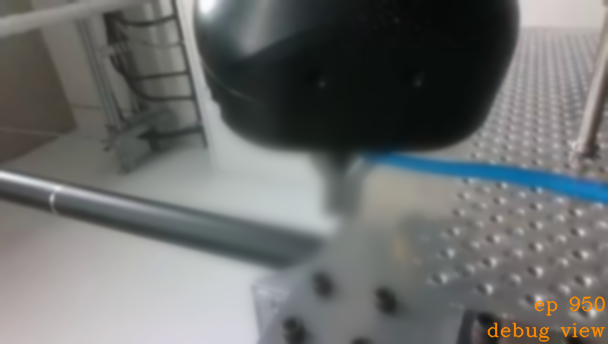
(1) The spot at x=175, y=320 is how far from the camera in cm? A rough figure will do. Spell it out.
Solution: one hundred eighteen centimetres
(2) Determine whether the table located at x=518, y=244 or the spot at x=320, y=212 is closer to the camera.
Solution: the table located at x=518, y=244
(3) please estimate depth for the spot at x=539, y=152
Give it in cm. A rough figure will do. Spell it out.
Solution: thirty-one centimetres
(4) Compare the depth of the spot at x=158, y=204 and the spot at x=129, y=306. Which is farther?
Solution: the spot at x=129, y=306
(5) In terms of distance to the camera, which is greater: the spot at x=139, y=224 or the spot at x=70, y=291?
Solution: the spot at x=70, y=291
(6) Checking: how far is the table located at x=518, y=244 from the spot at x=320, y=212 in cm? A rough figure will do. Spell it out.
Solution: one hundred thirty centimetres
